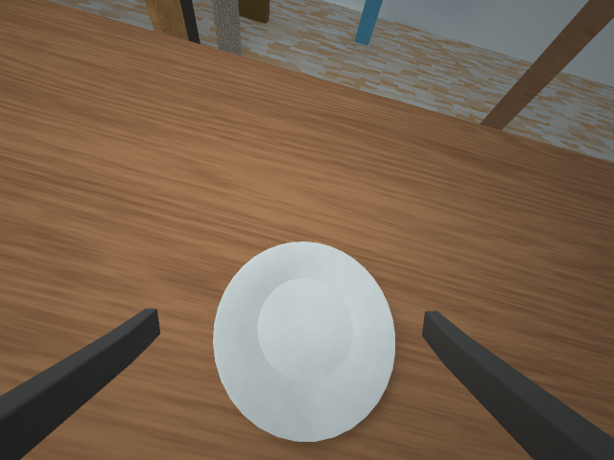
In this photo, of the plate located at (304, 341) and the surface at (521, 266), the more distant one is the surface at (521, 266).
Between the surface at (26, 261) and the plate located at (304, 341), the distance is 0.27 m.
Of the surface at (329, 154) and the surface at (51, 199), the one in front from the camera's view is the surface at (51, 199).
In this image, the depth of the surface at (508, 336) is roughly 0.25 m.
